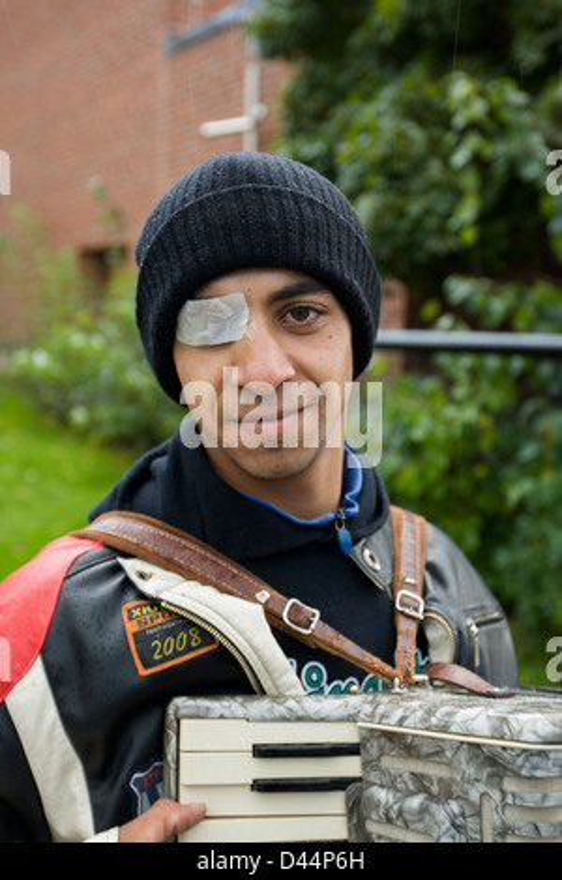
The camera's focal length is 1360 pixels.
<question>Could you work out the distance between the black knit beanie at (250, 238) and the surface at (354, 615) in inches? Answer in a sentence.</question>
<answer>From the black knit beanie at (250, 238) to the surface at (354, 615) it is 13 inches.</answer>
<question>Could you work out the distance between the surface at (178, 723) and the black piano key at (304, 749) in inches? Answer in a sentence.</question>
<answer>From the surface at (178, 723) to the black piano key at (304, 749) it is 4 inches.</answer>
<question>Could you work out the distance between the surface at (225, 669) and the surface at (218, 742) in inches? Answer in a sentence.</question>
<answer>From the surface at (225, 669) to the surface at (218, 742) it is 3 inches.</answer>
